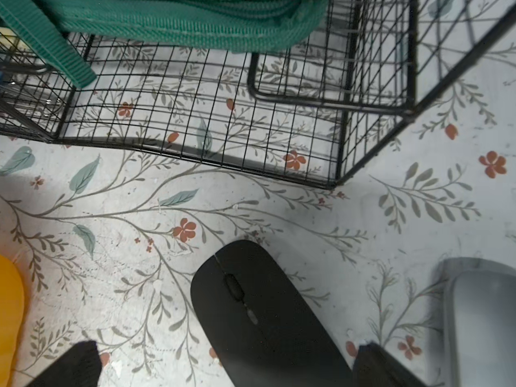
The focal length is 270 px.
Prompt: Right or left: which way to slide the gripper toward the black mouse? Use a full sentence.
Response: In this image, the black mouse sits on the gripper's right.

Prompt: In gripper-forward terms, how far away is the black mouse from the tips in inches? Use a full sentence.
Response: Depth-wise, along the approach, the black mouse lies in front of the fingers by 1.5 inches.

